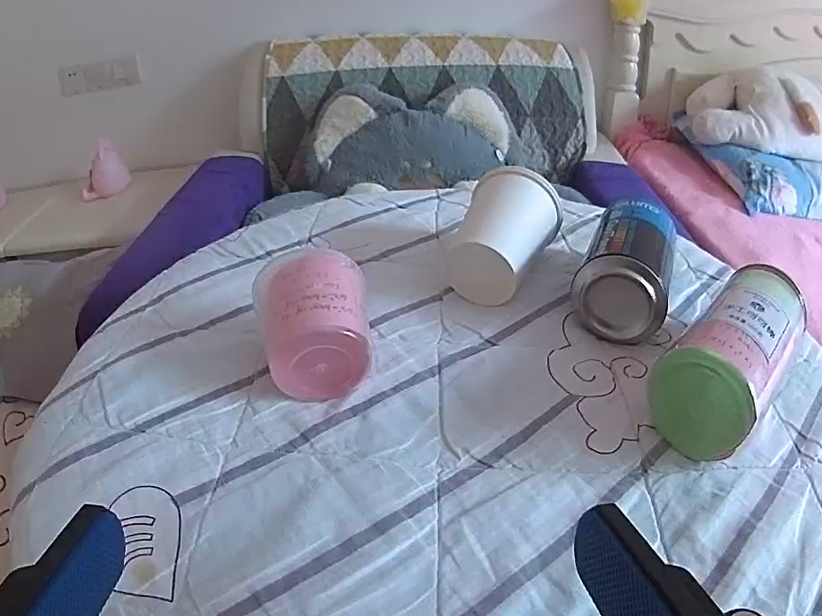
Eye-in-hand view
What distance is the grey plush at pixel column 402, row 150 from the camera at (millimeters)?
Roughly 915 mm from the viewpoint.
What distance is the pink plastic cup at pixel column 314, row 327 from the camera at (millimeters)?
Roughly 275 mm from the viewpoint.
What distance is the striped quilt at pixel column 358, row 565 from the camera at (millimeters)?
Roughly 220 mm from the viewpoint.
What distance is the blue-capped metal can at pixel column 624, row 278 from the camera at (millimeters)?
Roughly 294 mm from the viewpoint.
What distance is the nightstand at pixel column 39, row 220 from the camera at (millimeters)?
Roughly 1189 mm from the viewpoint.
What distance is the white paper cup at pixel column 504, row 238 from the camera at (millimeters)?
Roughly 338 mm from the viewpoint.
